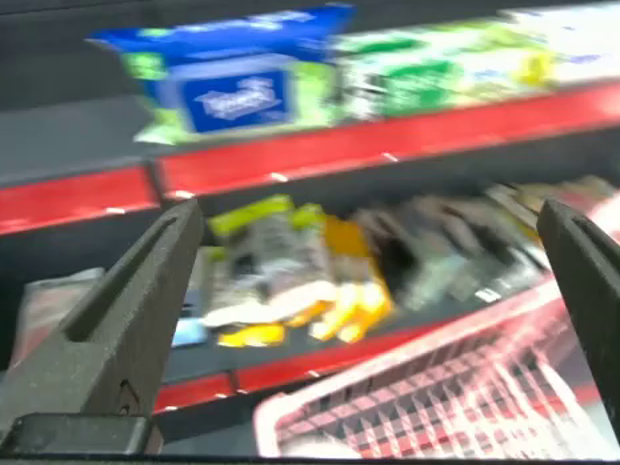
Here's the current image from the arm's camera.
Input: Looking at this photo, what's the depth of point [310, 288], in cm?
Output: Its depth is about 71.4 centimetres.
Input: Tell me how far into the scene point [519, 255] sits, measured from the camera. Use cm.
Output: Around 74.6 centimetres.
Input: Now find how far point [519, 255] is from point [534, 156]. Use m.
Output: approx 0.244 metres
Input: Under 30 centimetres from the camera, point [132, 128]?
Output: No.
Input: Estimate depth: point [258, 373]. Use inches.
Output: About 28.1 inches.
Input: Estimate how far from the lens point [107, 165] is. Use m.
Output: It's 0.420 metres away.
